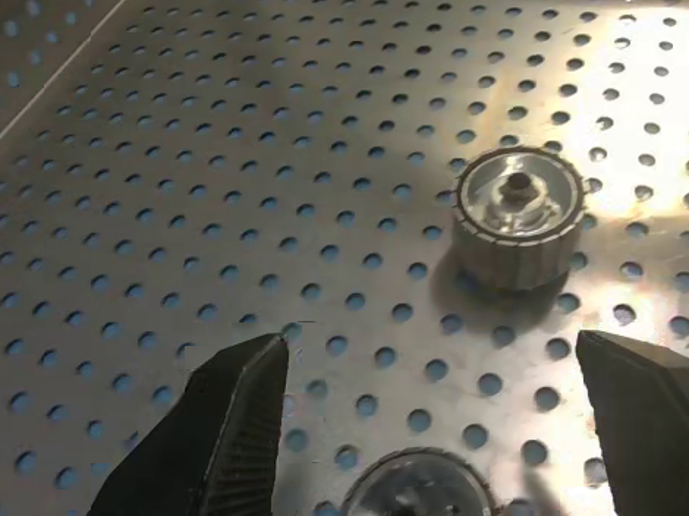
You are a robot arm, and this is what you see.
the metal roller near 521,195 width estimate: 3.2 centimetres
